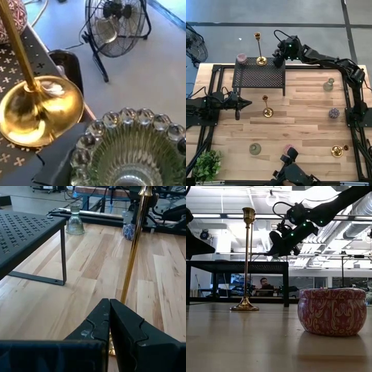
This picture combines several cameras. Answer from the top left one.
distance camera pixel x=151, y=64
1.63 m

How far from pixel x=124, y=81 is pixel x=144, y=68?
0.17 m

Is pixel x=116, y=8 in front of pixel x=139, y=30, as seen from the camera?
yes

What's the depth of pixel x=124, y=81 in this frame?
1.56 m

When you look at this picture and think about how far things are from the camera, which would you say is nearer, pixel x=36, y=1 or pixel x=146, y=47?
pixel x=146, y=47

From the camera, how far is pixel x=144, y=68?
1.62 m

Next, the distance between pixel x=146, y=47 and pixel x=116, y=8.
0.42 m

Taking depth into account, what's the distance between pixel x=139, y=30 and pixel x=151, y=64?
0.28 m

